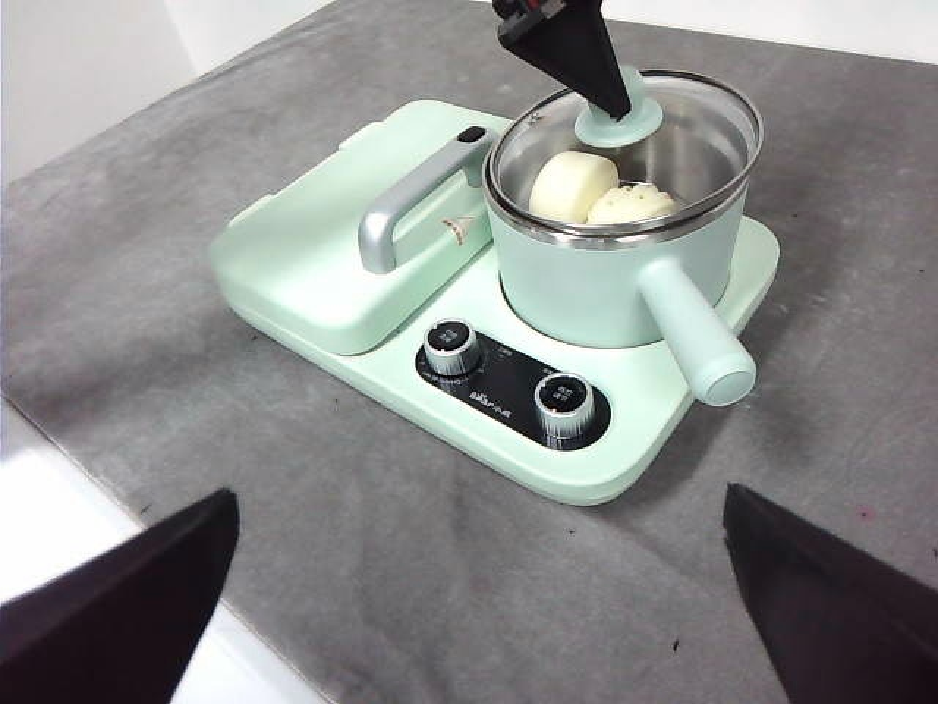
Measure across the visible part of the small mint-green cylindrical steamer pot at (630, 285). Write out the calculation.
Physical size ≈ 14.0 cm
Edge pixels: (492, 232), (734, 239)
Size in the image = sqrt((734 - 492)^2 + (239 - 232)^2) = 242 px
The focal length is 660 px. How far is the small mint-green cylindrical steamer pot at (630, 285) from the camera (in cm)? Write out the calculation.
Distance = focal length * physical size / size in the image = 660 * 14.0 / 242 = 38.2 cm
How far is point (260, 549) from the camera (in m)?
0.413
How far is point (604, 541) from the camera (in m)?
0.383
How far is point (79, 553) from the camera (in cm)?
43.0
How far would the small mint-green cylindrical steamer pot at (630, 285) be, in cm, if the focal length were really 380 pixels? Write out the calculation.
Distance = focal length * physical size / size in the image = 380 * 14.0 / 242 = 22.0 cm
